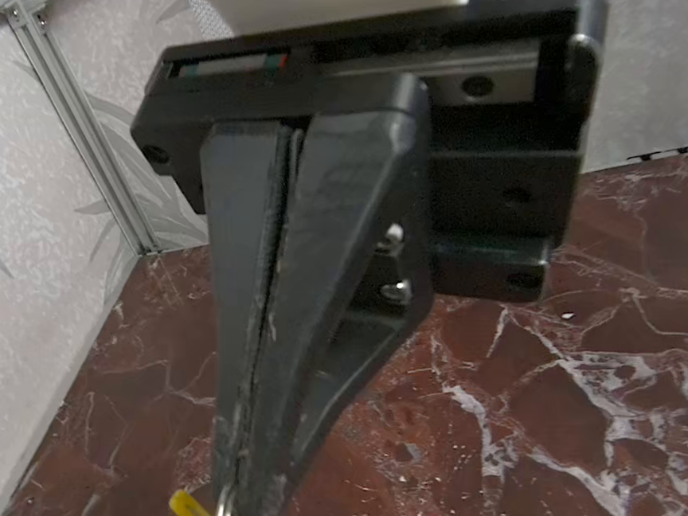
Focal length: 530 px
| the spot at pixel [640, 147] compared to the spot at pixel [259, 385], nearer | the spot at pixel [259, 385] |
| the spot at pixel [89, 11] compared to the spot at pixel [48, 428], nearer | the spot at pixel [48, 428] |
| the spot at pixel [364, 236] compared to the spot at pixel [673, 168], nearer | the spot at pixel [364, 236] |
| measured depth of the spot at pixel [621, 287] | 54cm |
